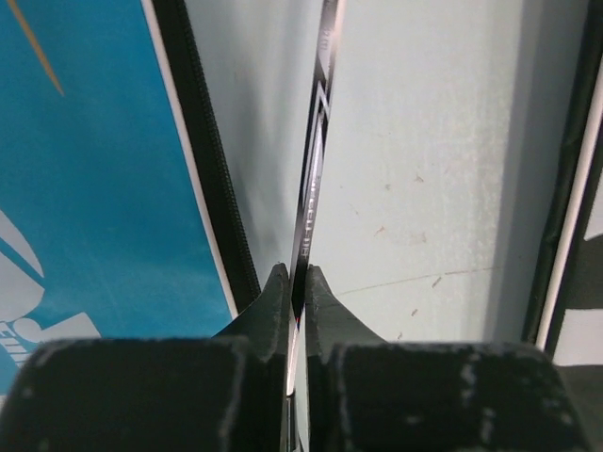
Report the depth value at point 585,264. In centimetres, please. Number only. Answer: 13.6
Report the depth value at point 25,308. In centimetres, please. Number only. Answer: 15.7
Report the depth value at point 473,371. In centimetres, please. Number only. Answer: 3.2
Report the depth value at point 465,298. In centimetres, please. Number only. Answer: 16.6
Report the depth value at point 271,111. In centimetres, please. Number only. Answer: 14.4
